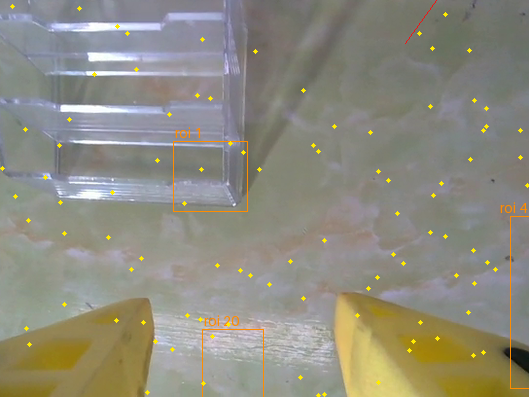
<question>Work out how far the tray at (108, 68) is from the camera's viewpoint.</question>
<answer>Approx. 20.6 cm</answer>
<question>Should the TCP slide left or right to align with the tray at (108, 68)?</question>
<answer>Left</answer>
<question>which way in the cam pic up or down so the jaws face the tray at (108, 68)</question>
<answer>Up</answer>
